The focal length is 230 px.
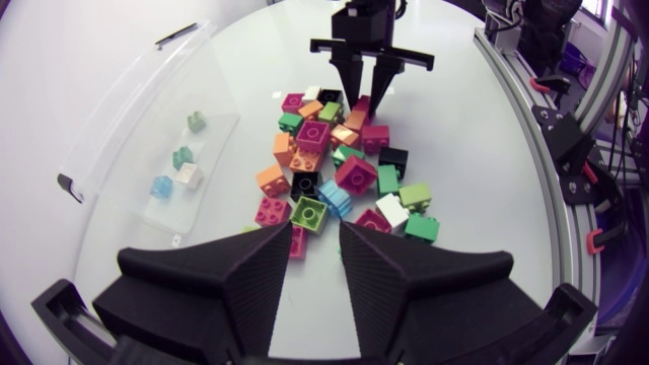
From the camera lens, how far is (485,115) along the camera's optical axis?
0.276 metres

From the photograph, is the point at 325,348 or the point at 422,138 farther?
the point at 422,138

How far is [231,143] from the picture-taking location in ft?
1.162

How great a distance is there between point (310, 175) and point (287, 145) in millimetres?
49

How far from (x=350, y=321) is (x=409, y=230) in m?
0.106

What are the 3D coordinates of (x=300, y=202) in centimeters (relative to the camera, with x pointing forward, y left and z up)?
(24.4, 1.5, -3.9)

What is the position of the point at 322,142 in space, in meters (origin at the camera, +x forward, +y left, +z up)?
(0.265, -0.009, 0.027)

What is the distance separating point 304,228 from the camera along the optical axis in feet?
0.756

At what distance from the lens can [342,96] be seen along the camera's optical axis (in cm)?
33.0

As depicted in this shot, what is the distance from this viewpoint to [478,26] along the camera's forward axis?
429 mm

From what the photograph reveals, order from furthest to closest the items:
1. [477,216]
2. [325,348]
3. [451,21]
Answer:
[451,21] → [477,216] → [325,348]

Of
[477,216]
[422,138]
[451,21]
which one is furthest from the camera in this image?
[451,21]

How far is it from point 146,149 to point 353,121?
0.245 metres

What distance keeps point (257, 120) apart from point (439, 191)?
294mm

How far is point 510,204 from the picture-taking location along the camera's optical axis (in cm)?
20.0

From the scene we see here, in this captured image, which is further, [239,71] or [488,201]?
[239,71]

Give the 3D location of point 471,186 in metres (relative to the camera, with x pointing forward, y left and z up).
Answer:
(0.228, -0.186, -0.025)

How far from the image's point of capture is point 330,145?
1.003 ft

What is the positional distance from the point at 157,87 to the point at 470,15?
2.617 ft

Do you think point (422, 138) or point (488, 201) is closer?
point (488, 201)

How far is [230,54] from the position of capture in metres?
0.569

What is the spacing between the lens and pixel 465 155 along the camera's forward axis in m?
0.251

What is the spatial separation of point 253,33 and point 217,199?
0.569 meters
